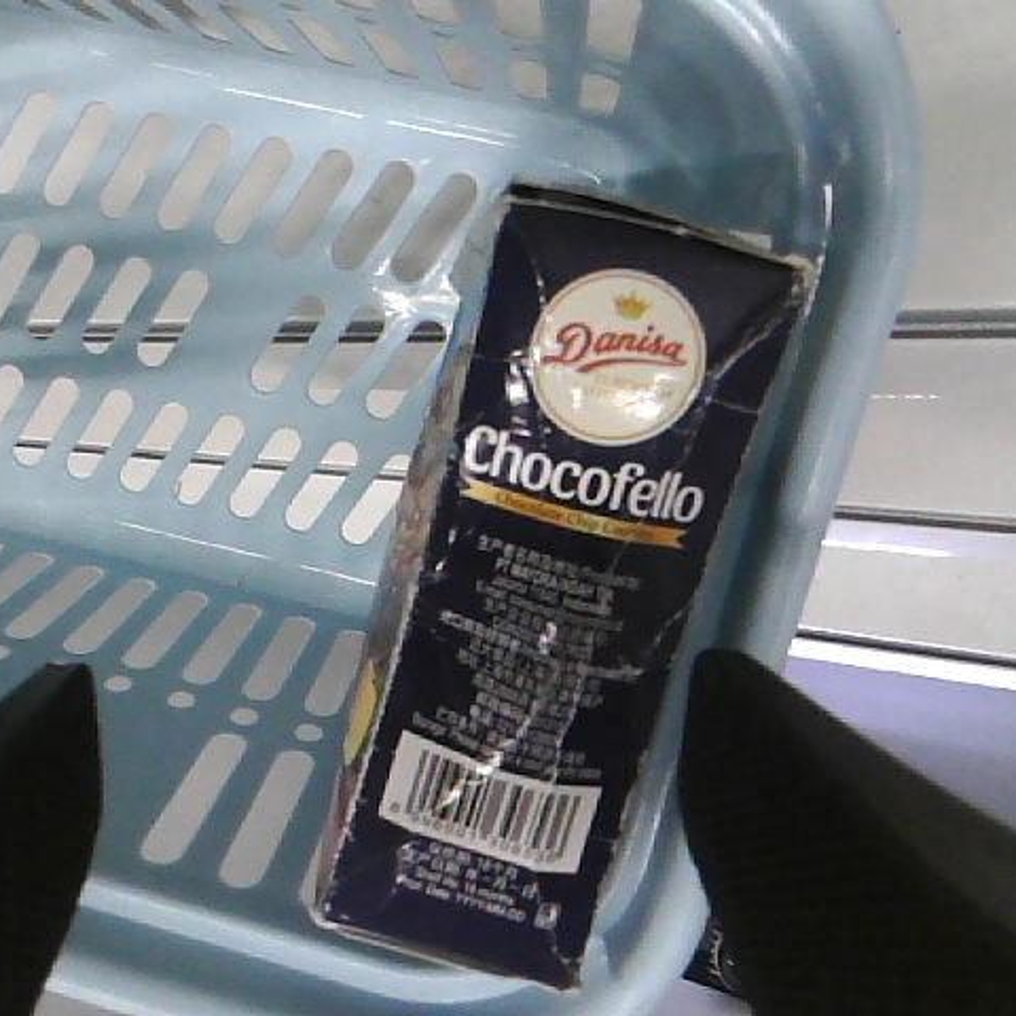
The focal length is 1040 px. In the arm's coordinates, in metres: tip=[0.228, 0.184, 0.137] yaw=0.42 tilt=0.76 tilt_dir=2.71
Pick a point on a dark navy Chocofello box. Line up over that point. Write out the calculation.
Dark navy Chocofello box: pixel (576, 614)
Spot straight below the gripper: (483, 725)
Offset right in the image ≈ 0.014 m
Offset up in the image ≈ 0.014 m
Image right, in the arm's axes = (cos(yaw), sin(yaw)) = (cos(0.42), sin(0.42)) = (0.913, 0.408)
Image up, in the arm's axes = (-sin(yaw), cos(yaw)) = (-0.408, 0.913)
Move = offset right × image right + offset up × image up = 0.014 × (0.913, 0.408) + 0.014 × (-0.408, 0.913) = (0.007, 0.018) m
Target = tip + move = (0.228, 0.184) + (0.007, 0.018) = (0.235, 0.202) m
Length of the move = √(0.007² + 0.018²) = 0.019 m
Lined up to begin with (within 0.02 m)? 0.019 < 0.02, so yes
